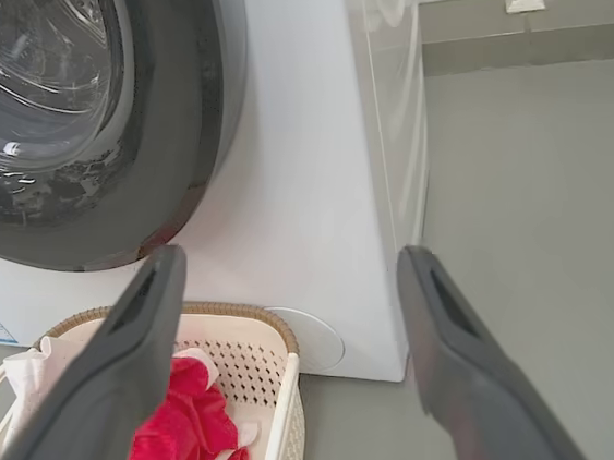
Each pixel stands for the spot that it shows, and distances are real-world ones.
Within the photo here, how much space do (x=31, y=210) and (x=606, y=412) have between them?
564 millimetres

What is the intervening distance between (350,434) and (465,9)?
1009 mm

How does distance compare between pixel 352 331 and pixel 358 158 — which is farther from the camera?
pixel 352 331

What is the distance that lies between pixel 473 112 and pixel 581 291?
0.456 m

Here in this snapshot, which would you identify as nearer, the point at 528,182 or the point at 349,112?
the point at 349,112

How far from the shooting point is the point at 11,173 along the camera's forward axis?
47.4cm

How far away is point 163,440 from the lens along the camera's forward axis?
0.446m

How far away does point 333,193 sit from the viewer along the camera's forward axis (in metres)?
0.414

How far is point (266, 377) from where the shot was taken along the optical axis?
1.826ft

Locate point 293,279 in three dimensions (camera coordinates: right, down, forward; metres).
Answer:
(-0.013, 0.045, 0.486)

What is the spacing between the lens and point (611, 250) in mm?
669

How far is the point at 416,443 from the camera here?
1.731 feet

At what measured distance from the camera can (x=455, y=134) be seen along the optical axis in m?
0.940

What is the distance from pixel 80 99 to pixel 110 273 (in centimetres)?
17.8

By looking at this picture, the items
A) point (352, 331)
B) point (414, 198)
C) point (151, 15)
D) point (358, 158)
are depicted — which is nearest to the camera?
point (151, 15)

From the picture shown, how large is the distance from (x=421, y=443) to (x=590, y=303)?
0.255 meters

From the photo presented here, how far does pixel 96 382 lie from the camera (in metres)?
0.076

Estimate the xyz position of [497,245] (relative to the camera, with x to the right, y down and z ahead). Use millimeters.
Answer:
(246, 21, 714)

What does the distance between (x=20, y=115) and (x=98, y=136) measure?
5.09 inches

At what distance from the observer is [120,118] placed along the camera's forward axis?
38.6 centimetres

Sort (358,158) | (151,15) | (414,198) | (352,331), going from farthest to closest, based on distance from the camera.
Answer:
1. (414,198)
2. (352,331)
3. (358,158)
4. (151,15)

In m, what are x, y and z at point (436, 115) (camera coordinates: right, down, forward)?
(0.238, -0.213, 1.008)

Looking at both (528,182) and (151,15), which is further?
(528,182)
